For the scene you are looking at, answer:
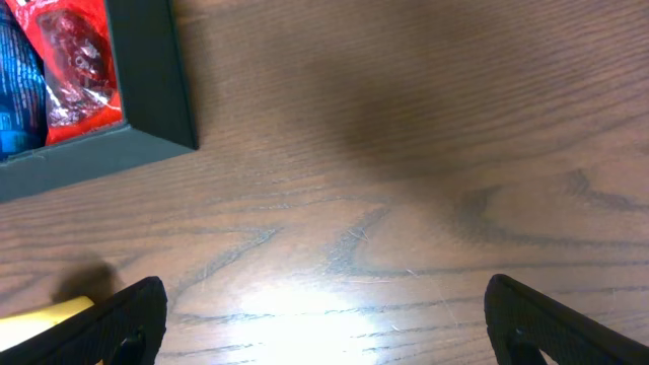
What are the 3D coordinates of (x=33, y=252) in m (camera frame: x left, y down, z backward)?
(0.234, 0.058, -0.265)

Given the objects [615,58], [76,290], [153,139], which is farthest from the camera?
[76,290]

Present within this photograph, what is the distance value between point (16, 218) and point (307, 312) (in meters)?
0.252

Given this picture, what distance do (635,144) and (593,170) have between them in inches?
1.28

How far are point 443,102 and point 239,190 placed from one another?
165 mm

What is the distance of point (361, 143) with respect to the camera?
0.244 metres

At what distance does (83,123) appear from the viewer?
23.0 cm

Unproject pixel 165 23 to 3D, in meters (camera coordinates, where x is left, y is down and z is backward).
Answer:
(0.123, -0.125, -0.258)

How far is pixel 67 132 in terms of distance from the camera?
0.763ft

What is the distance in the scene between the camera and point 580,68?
0.762 ft

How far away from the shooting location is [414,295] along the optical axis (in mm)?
231

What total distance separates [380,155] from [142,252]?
19.8 centimetres

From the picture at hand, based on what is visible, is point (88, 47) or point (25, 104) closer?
point (88, 47)

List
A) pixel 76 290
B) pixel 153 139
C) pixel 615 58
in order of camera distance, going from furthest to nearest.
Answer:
pixel 76 290
pixel 615 58
pixel 153 139

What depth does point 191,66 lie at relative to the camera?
265mm

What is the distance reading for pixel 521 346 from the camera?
77mm

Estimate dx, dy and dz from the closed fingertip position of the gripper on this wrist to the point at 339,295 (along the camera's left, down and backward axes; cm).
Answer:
(-1.3, 4.7, -14.1)

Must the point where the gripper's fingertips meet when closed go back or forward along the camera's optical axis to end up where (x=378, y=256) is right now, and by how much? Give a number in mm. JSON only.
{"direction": "forward", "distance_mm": 141}

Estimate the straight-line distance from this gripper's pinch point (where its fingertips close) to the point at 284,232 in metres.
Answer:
0.152

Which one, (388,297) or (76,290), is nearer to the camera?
(388,297)

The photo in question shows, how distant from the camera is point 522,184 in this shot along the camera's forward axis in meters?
0.229

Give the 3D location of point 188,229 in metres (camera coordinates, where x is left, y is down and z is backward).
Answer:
(0.103, 0.037, -0.253)

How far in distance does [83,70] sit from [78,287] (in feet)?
0.547

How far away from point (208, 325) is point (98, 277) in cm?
9.8

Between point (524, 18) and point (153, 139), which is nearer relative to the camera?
point (153, 139)

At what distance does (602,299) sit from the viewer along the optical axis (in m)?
0.217

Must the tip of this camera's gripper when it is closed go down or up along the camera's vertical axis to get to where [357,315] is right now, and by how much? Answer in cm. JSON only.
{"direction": "down", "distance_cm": 6.1}
